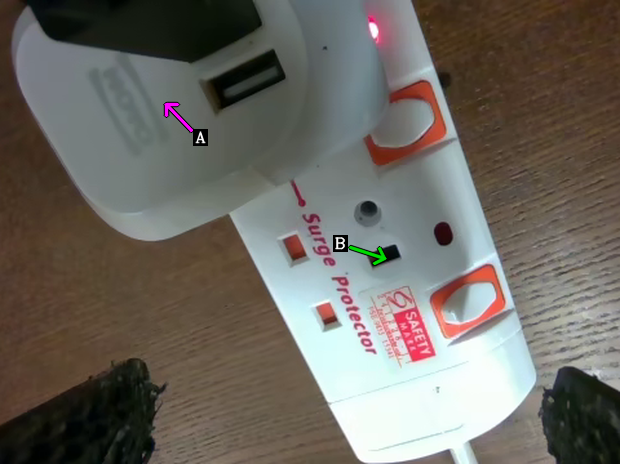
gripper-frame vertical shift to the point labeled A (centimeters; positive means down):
-6.1
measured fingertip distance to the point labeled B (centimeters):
3.5
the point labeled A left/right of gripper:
left
